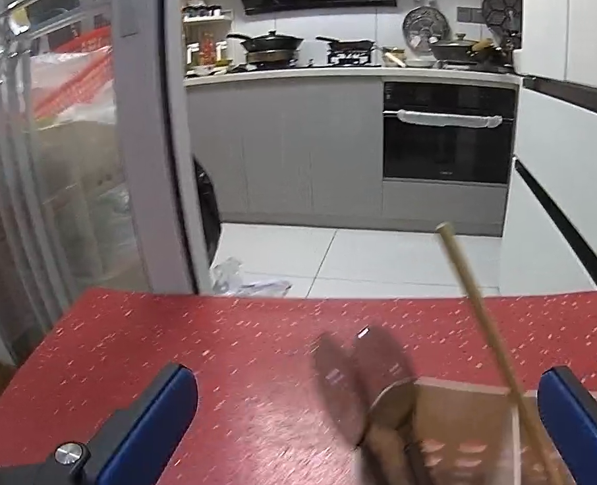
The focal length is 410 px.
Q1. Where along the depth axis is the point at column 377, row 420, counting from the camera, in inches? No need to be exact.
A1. 6in

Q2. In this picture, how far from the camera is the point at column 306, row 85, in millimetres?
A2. 1760mm

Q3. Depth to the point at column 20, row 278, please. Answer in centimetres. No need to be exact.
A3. 66cm

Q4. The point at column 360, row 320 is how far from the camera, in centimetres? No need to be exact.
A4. 45cm

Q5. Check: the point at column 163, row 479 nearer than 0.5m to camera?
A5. yes

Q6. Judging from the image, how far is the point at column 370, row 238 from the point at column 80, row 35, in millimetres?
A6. 1594mm

